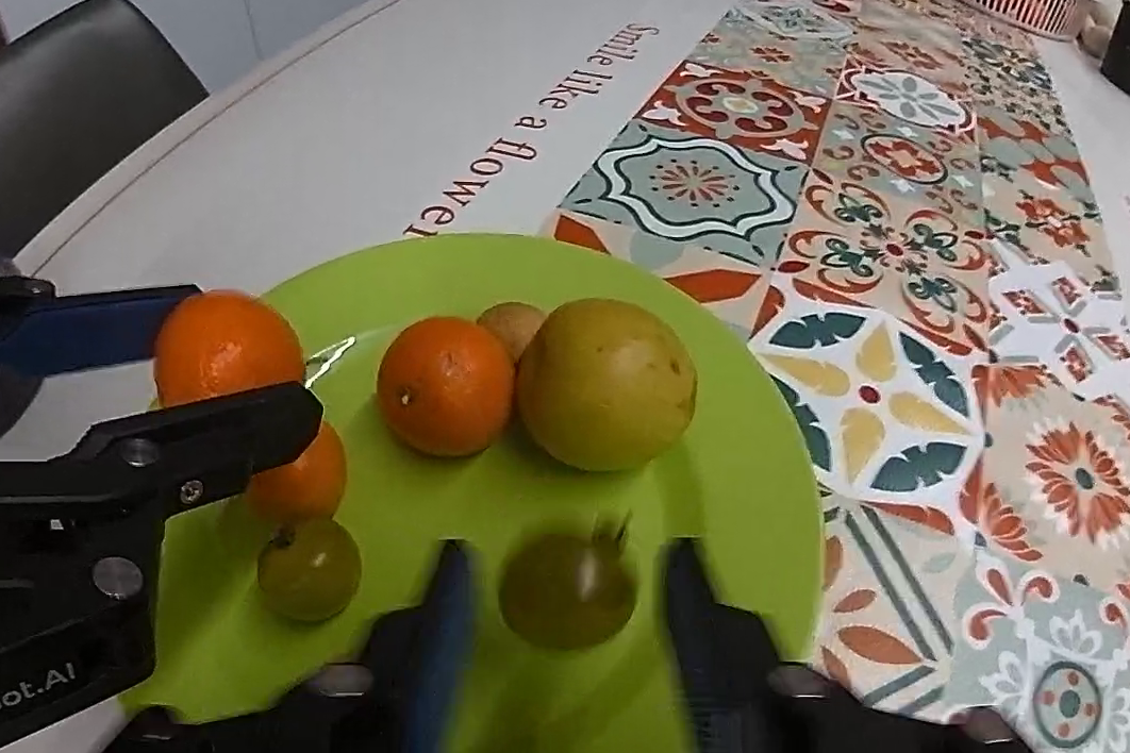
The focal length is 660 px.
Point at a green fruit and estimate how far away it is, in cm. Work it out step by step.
Location: (608, 381)
Endpoints: (517, 385), (695, 385)
Apparent span = 695 − 517 = 178 px
Physical span ≈ 4.8 cm
Depth = focal length × physical span / apparent span = 660 × 4.8 / 178 = 17.8 cm
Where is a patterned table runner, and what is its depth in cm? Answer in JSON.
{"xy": [856, 169], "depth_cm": 30.7}
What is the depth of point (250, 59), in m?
0.88
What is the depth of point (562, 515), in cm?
18.8
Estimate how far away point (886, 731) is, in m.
0.07
